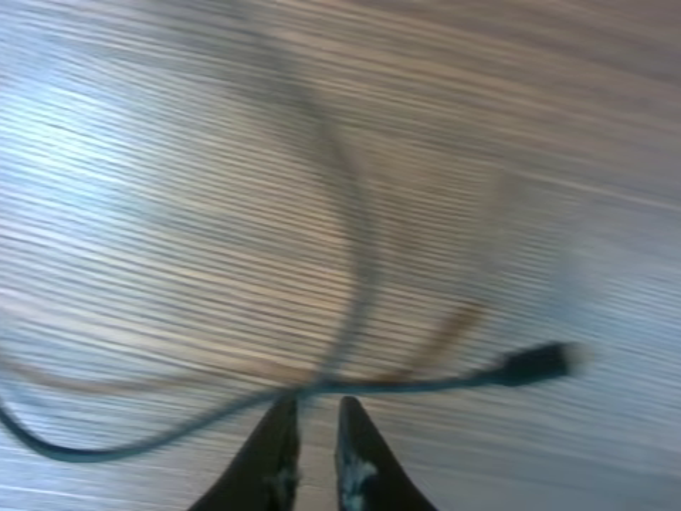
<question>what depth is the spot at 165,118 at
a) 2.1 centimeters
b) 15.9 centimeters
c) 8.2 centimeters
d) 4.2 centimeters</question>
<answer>b</answer>
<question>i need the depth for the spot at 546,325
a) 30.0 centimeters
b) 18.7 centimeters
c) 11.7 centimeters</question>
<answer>b</answer>
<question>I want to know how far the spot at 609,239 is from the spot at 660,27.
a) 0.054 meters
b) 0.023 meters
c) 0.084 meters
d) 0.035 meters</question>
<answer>c</answer>
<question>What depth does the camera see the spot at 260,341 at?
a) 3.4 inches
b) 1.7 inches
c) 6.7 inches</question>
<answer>c</answer>
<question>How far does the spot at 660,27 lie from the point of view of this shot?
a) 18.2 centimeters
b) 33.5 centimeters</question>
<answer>a</answer>
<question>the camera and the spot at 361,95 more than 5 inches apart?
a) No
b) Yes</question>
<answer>b</answer>
